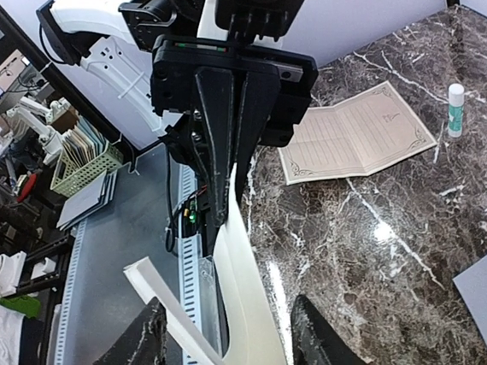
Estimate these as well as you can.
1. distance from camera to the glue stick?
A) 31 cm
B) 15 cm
A) 31 cm
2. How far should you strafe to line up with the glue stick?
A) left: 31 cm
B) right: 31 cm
B) right: 31 cm
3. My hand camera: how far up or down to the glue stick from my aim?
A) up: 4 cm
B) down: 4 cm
A) up: 4 cm
